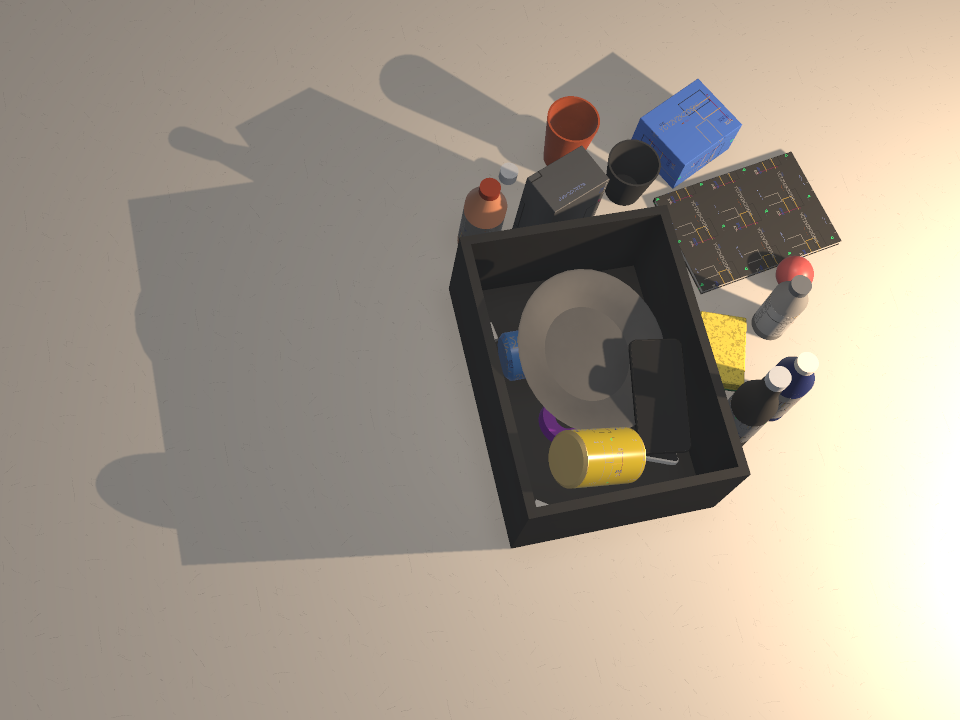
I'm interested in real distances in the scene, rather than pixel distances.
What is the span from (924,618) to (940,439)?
0.272 meters

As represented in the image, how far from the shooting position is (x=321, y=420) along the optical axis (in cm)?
175.5

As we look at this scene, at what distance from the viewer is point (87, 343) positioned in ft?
5.766

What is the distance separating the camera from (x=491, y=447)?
5.674 ft

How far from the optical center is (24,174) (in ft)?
6.039

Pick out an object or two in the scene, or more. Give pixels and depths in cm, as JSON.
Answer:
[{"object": "bottle", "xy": [758, 401], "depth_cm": 165.1}]

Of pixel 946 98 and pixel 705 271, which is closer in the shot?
pixel 705 271

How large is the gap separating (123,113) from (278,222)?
29.9 cm

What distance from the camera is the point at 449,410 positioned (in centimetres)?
178.1

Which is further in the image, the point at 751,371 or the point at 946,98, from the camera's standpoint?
the point at 946,98

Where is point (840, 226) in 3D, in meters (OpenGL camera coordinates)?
(0.570, 0.211, -1.964)

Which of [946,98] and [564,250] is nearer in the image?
[564,250]

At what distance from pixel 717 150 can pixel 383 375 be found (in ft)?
2.103

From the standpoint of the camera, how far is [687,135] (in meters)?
1.906

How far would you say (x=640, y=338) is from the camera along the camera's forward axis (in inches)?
67.72

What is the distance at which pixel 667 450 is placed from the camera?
166.9 cm

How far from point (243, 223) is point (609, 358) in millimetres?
586

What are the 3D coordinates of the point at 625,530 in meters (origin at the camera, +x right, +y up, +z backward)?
(0.204, -0.239, -1.746)
